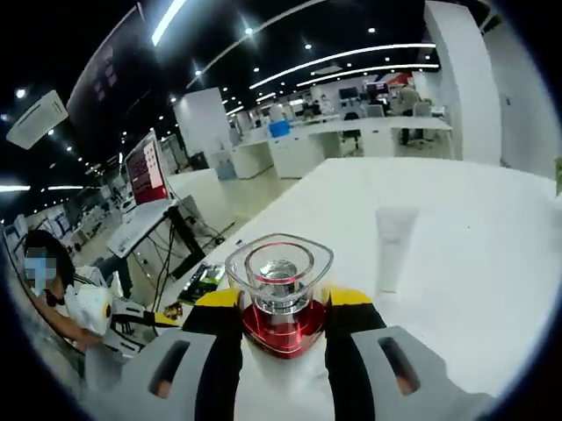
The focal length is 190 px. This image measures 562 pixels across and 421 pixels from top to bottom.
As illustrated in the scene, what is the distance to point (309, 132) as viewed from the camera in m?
2.629

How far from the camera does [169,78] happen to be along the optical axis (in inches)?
103.93

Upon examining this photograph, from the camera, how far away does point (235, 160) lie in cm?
370.2

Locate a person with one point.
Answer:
(61, 298)

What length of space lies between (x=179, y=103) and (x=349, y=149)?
4333 millimetres

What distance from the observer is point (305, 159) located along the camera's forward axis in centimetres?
272.8

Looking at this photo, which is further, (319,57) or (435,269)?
(319,57)

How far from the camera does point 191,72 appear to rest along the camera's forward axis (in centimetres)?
284.7

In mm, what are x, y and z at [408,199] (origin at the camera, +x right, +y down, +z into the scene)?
(405, -25, 500)

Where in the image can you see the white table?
(492,263)

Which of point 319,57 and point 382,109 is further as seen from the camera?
point 319,57

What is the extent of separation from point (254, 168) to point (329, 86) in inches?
147.61

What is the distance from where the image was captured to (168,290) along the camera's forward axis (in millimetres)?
428

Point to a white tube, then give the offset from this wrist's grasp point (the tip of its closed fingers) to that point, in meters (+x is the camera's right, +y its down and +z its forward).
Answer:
(393, 246), offset (0.134, -0.004, 0.081)

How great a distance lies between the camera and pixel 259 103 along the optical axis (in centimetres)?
501.6

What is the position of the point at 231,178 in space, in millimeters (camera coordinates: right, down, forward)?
(-1231, -688, 4306)

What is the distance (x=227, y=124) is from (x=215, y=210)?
331.6 centimetres

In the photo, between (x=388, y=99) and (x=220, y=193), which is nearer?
(x=220, y=193)

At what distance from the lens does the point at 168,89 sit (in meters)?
3.068
